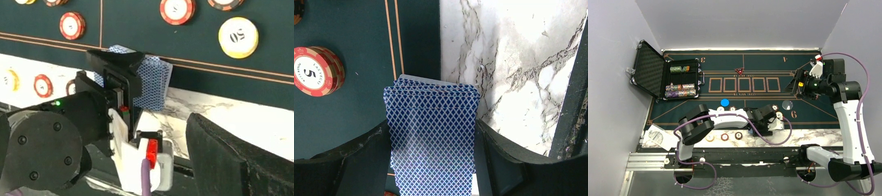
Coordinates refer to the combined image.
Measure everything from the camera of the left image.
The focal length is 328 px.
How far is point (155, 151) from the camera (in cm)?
25.7
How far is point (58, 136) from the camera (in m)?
0.243
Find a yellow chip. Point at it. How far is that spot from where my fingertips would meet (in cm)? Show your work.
Where the fingertips would meet: at (98, 119), depth ~ 14.9 cm
Yellow chip: at (238, 37), depth ~ 35.1 cm
Ahead = object depth - fingertip depth = 35.1 - 14.9 = 20.2 cm
Right of the fingertips ~ 14.4 cm
Down from the fingertips ~ -6.3 cm
Straight-line distance = sqrt(ahead**2 + right**2 + down**2) = sqrt(20.2**2 + 14.4**2 + (-6.3)**2) = 25.6 cm
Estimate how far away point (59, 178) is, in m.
0.240
